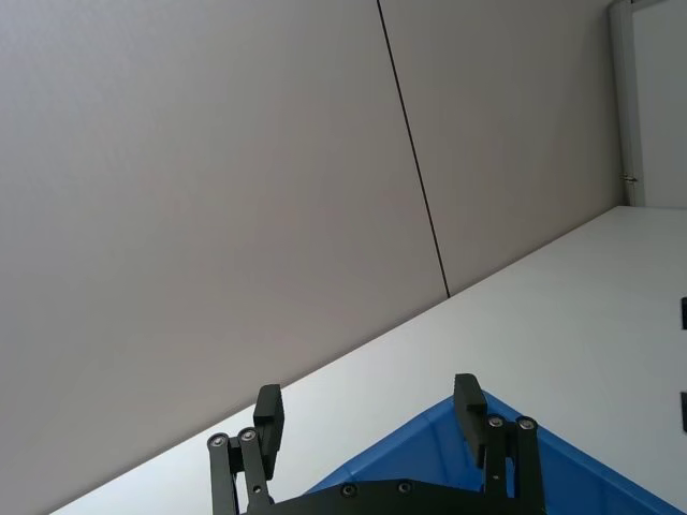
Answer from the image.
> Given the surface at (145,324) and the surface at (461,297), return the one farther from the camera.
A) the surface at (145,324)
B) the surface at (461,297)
B
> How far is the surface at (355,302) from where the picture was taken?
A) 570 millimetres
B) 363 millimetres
A
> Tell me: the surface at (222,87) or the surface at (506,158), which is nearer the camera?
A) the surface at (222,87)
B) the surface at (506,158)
A
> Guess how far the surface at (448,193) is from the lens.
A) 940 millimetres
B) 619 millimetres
B
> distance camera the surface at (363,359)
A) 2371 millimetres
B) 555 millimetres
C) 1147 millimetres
B
